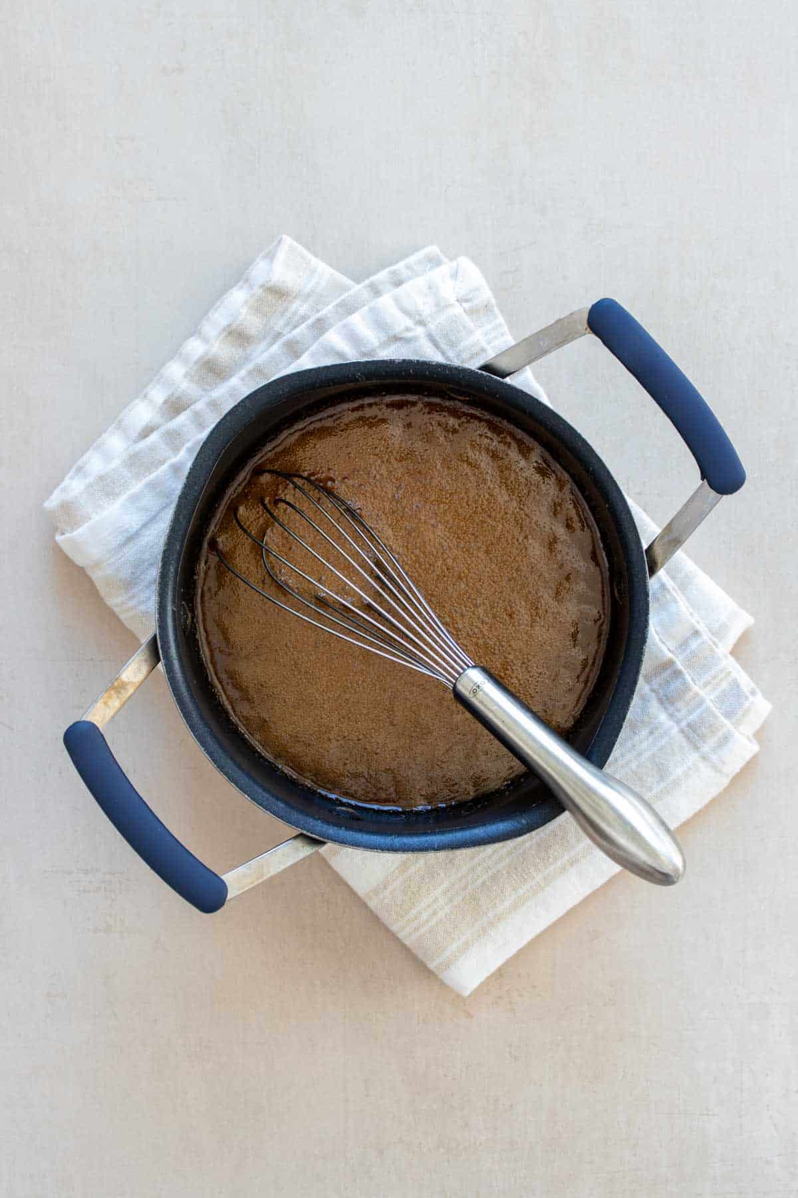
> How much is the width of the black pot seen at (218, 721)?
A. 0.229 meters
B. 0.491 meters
A
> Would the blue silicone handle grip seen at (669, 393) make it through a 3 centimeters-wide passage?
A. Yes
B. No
A
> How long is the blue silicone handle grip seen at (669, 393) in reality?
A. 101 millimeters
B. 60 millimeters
A
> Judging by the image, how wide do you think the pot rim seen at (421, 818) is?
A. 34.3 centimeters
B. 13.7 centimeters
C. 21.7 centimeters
C
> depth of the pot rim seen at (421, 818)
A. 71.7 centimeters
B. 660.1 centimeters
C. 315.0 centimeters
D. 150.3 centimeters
A
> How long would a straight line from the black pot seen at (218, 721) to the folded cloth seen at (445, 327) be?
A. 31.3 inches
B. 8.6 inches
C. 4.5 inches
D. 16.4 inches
B
